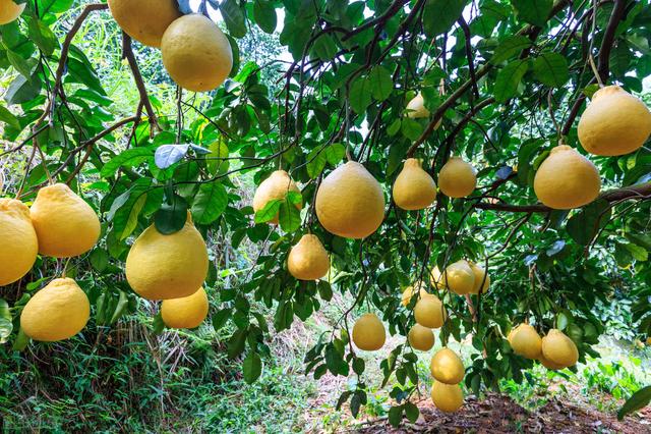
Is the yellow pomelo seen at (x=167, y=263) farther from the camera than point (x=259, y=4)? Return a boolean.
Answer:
false
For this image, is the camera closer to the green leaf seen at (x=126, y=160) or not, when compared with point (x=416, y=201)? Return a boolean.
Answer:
true
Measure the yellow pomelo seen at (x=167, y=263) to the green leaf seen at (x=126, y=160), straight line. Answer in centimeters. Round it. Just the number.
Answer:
22
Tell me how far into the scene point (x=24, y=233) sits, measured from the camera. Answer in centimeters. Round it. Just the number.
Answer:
83
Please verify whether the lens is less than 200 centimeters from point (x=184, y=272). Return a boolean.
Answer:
true
